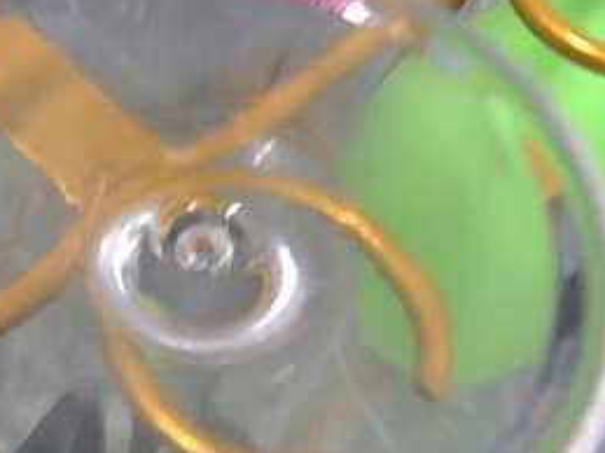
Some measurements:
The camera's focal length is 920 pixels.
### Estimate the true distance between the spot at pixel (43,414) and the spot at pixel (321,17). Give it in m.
0.06 m

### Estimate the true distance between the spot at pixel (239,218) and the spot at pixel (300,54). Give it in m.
0.02 m

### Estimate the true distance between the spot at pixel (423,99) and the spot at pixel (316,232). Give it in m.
0.02 m

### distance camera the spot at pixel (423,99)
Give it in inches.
4 in

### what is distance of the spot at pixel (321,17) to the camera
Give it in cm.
11 cm

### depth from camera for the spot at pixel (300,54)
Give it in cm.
11 cm

